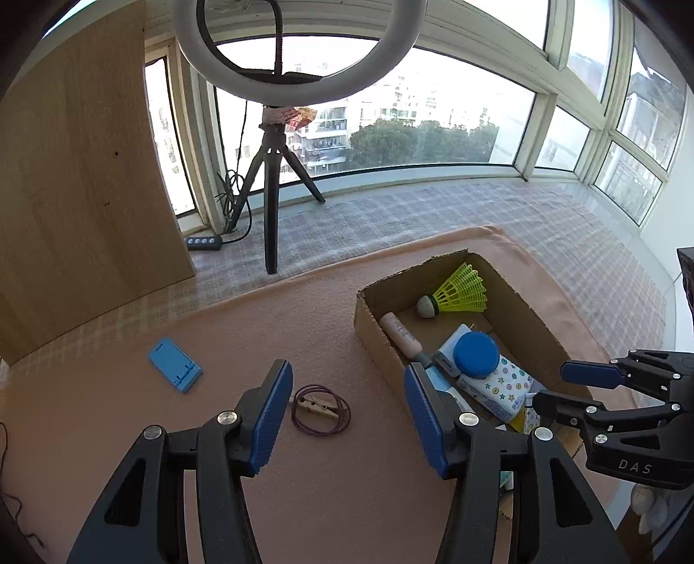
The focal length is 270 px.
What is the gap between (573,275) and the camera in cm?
43.3

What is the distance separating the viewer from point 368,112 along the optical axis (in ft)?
1.51

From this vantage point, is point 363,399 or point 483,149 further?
point 483,149

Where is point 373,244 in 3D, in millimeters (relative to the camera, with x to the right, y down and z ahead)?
(41, -82, 429)

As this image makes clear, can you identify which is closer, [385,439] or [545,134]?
[385,439]

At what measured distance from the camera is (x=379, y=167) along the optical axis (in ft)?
1.89

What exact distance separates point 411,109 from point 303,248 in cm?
41.2

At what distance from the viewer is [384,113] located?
1.558 feet

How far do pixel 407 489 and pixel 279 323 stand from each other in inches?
9.53

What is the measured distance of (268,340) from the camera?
1.010ft

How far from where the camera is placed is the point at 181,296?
13.53 inches

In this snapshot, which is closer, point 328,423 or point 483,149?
point 328,423

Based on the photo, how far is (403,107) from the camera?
0.48 metres

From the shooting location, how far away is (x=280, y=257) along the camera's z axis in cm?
40.3

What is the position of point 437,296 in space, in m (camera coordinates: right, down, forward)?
(0.109, 0.002, 0.318)

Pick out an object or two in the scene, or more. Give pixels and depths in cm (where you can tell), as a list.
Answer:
- wooden panel [83,195]
- brown hair band [319,408]
- cable remote [204,242]
- blue-lidded jar [476,356]: 25.4 cm
- blue phone stand [175,365]: 26.9 cm
- yellow shuttlecock [460,293]: 30.7 cm

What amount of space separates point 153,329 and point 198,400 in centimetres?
13.4

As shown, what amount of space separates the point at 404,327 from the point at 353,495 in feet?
0.62
